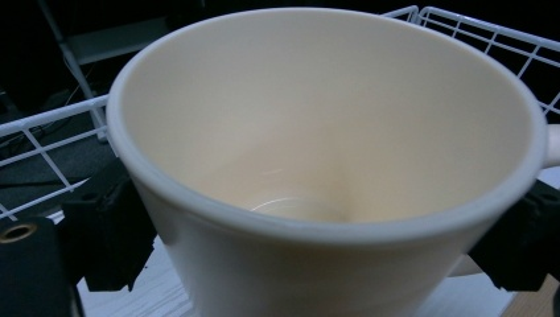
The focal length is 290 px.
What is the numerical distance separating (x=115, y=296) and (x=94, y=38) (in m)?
1.589

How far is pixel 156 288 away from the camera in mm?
305

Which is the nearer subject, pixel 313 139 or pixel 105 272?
pixel 105 272

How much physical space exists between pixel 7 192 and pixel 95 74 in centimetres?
78.6

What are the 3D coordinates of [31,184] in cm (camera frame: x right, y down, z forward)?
(-116.6, 11.9, 133.0)

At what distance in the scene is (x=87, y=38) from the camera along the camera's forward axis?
1451 mm

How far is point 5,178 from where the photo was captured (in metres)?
1.346

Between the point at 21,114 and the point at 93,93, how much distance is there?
416mm

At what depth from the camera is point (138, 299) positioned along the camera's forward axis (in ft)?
0.977

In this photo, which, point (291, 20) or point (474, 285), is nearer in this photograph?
point (291, 20)

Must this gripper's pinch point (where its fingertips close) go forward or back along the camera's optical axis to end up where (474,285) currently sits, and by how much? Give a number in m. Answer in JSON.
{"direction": "forward", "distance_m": 0.195}

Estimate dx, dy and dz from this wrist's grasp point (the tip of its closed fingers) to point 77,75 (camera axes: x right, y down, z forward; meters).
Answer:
(-1.050, -0.422, 1.356)

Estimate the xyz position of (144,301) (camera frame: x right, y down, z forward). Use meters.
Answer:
(-0.141, 0.149, 0.296)

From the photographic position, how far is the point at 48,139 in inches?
60.87

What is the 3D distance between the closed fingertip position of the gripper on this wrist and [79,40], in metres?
1.785

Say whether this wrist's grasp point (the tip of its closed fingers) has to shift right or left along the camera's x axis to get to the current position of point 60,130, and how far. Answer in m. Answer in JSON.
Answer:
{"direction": "left", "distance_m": 1.243}

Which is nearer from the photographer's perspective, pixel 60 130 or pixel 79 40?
pixel 79 40

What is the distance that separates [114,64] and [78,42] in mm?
346

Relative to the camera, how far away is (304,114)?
0.130 m

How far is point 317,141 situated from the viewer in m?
0.136

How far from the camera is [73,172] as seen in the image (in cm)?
138.8

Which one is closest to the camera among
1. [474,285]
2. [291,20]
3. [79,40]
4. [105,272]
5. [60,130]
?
[105,272]

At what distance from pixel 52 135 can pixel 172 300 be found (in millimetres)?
1735

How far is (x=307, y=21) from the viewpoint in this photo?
0.104 meters

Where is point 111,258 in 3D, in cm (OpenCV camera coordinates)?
(-4.1, 2.4, 6.9)

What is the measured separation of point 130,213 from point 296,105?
80 millimetres

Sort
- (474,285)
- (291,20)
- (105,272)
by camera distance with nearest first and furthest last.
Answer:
(105,272) → (291,20) → (474,285)
